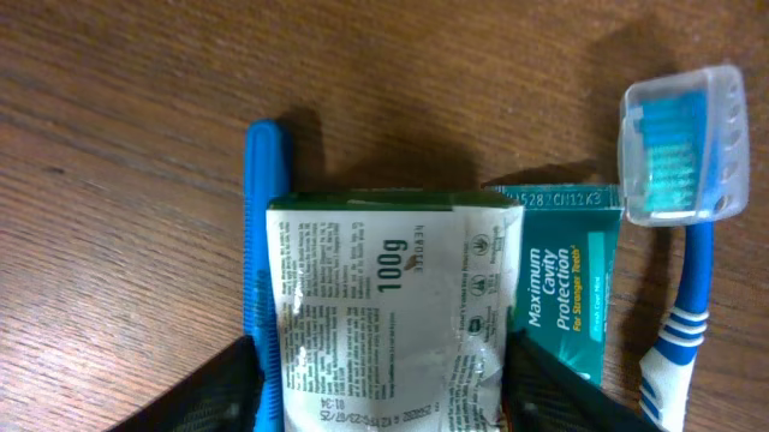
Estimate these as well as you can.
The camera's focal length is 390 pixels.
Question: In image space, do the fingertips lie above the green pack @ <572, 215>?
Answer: no

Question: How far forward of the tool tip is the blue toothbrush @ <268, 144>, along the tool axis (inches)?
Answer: 1.0 in

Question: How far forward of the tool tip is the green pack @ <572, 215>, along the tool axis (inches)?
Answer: 0.8 in

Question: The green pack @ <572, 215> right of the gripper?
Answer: yes

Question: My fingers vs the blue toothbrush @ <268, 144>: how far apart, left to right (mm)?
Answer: left by 29 mm

